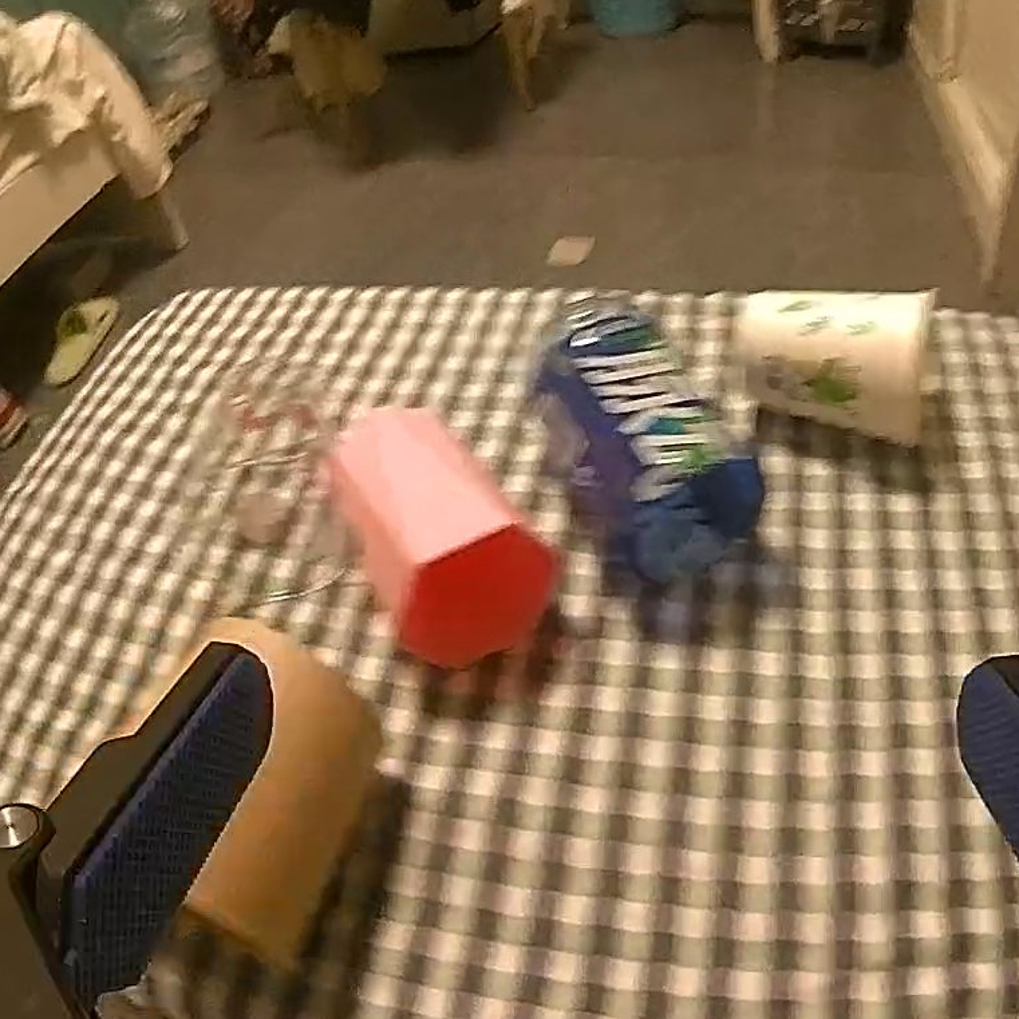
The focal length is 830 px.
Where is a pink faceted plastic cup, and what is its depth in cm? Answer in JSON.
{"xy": [458, 565], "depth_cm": 26.9}
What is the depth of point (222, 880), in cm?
17.8
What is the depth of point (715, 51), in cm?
224.1
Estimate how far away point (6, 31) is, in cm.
102.4
